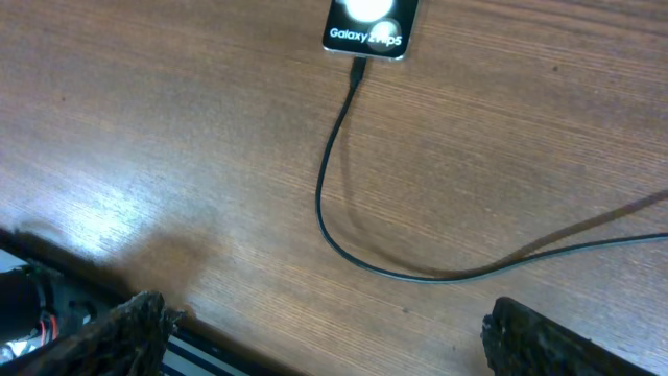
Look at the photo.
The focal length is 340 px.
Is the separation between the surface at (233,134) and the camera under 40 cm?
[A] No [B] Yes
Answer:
[B]
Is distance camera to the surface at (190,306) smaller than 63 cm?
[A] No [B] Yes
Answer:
[B]
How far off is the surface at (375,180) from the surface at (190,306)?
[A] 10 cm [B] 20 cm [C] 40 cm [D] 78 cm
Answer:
[B]
